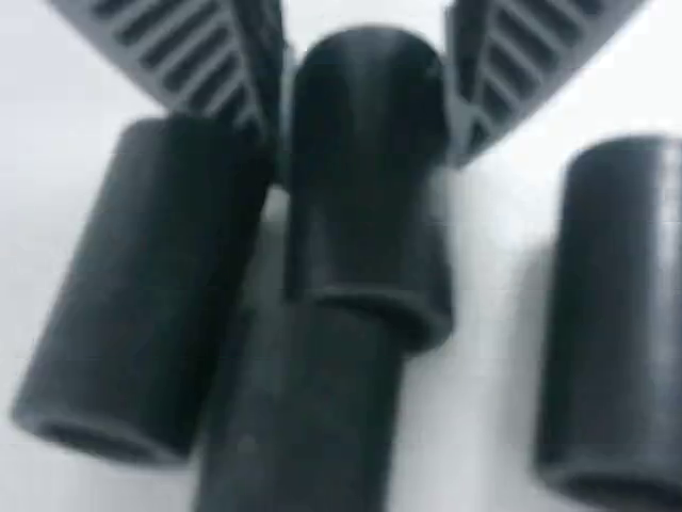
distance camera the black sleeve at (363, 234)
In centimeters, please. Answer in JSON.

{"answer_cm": 8.2}

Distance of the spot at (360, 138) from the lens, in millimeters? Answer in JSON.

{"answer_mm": 85}

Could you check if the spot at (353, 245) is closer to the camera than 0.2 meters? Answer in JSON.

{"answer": true}

